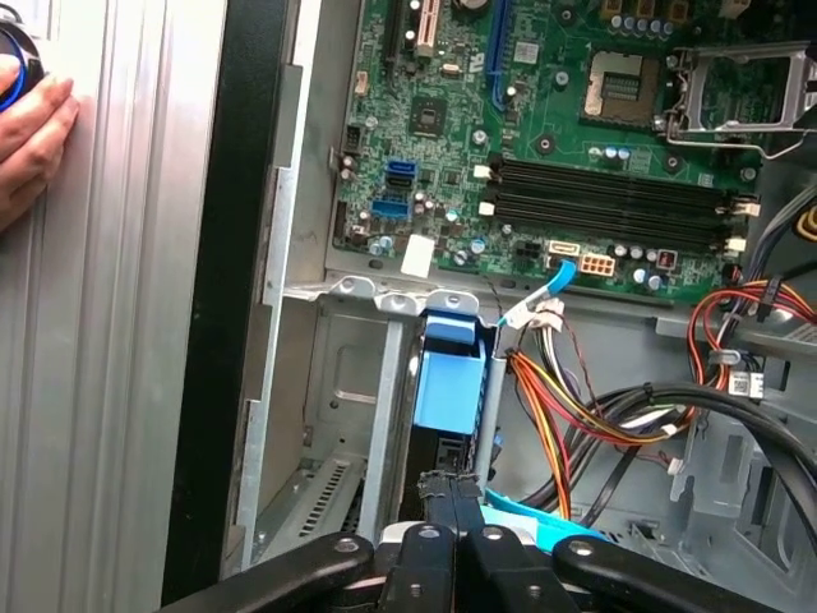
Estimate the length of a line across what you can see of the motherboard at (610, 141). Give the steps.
Actual size ≈ 24.5 cm
Opposite edges: (347, 119), (759, 154)
Size in pixels = √((759 − 347)² + (154 − 119)²) = 413 px
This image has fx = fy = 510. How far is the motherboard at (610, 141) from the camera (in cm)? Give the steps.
Distance = focal length × actual size ÷ size in pixels = 510 × 24.5 ÷ 413 = 30.3 cm
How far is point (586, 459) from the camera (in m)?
0.27
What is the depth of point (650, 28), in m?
0.29
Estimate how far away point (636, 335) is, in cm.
31.9
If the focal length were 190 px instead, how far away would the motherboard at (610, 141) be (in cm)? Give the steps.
Distance = focal length × actual size ÷ size in pixels = 190 × 24.5 ÷ 413 = 11.3 cm
